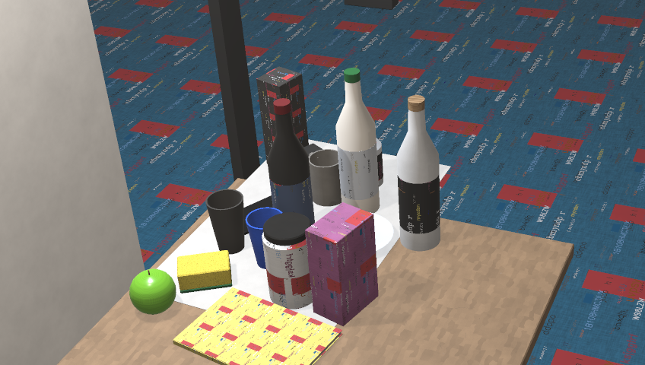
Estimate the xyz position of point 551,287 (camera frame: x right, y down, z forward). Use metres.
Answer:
(0.402, 0.185, 1.761)

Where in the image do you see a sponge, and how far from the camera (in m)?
(204, 271), 1.808 m

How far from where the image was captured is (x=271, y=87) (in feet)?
6.75

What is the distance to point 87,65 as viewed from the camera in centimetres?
212.8

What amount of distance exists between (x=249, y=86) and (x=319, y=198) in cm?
153.7

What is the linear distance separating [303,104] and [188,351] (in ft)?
2.11

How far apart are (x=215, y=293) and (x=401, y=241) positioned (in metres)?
0.36

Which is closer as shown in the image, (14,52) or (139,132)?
(14,52)

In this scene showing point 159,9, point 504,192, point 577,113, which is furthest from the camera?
point 159,9

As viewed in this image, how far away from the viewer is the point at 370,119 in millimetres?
1903

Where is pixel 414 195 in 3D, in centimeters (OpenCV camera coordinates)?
(16.7, 2.3, 181.5)

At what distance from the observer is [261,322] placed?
1725mm

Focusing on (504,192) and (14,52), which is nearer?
(14,52)

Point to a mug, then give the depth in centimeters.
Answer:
[325, 177], 199.4 centimeters

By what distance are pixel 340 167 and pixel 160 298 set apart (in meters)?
0.45

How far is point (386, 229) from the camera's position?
75.71 inches

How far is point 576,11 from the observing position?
182.99 inches

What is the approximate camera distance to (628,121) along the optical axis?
3.77 metres

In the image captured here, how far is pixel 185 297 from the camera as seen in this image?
181.5 centimetres
